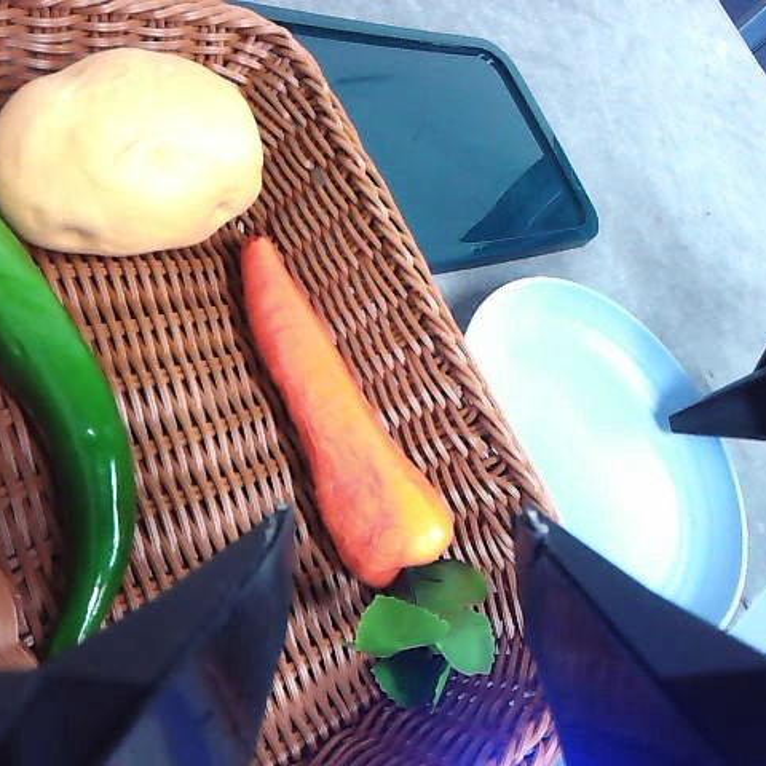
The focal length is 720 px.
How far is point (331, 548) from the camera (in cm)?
27.4
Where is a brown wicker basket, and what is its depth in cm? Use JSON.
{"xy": [410, 343], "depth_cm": 28.9}
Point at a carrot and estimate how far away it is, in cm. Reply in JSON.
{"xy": [337, 423], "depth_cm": 26.0}
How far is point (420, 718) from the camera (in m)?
0.24
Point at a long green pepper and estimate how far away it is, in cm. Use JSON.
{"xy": [27, 369], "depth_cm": 21.5}
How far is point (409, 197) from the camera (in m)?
0.41
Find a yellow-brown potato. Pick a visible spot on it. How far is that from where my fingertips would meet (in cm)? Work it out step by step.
Where the fingertips would meet: pixel (405, 530), depth: about 13.3 cm
Yellow-brown potato: pixel (125, 152), depth: about 22.8 cm
Ahead = object depth - fingertip depth = 22.8 - 13.3 = 9.5 cm
Right of the fingertips: about -8.8 cm
Down from the fingertips: about -10.0 cm
Straight-line distance = sqrt(ahead^2 + right^2 + down^2) = sqrt(9.5^2 + (-8.8)^2 + (-10.0)^2) = 16.4 cm
